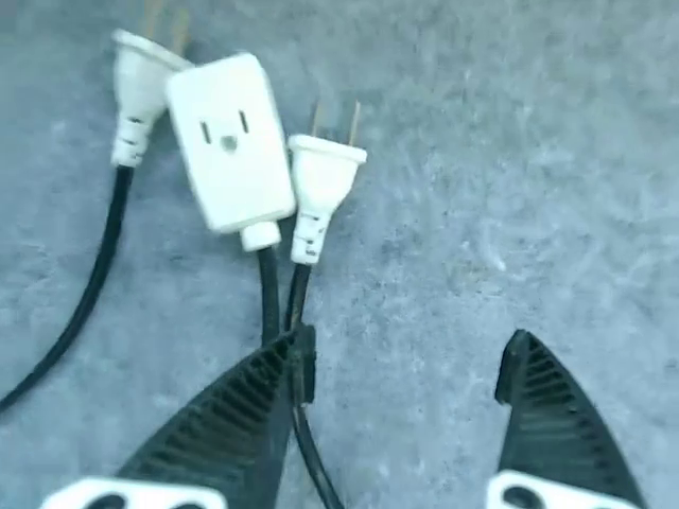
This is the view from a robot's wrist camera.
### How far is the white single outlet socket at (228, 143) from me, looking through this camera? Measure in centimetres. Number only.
14.6

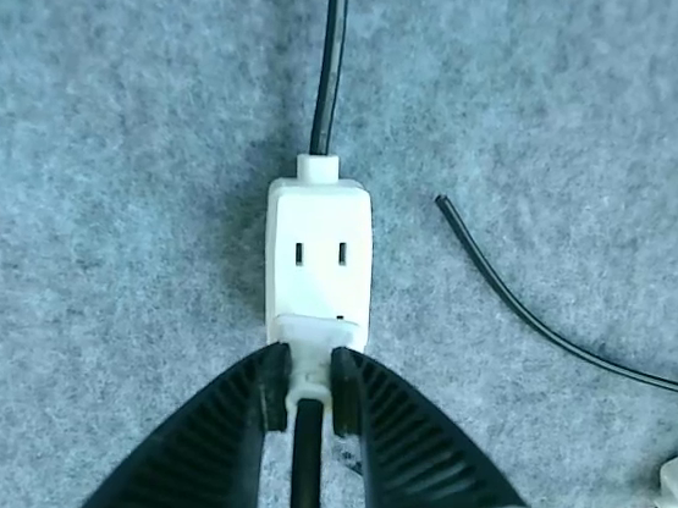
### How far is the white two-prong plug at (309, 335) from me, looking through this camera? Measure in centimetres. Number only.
13.5

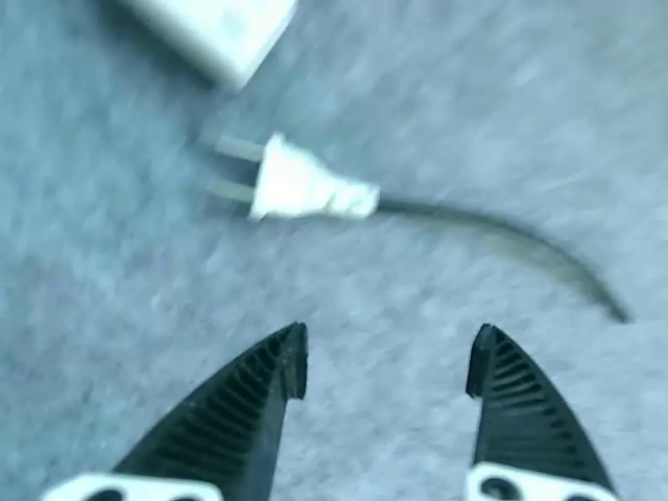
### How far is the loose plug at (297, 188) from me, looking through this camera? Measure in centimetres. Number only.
14.4

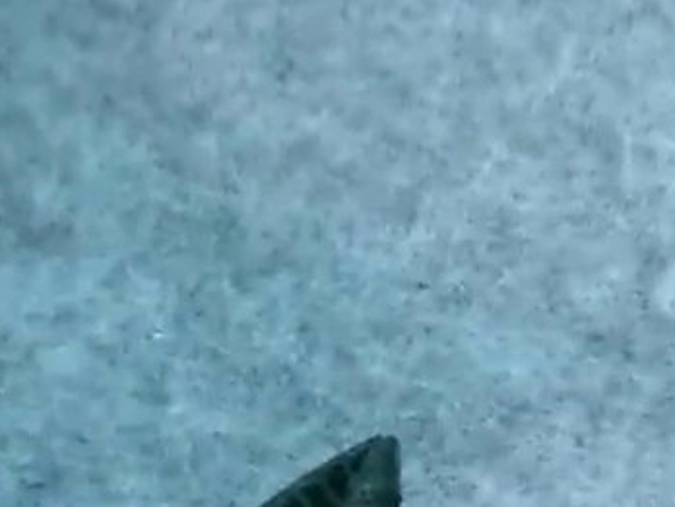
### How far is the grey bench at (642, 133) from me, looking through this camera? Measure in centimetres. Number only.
13.2

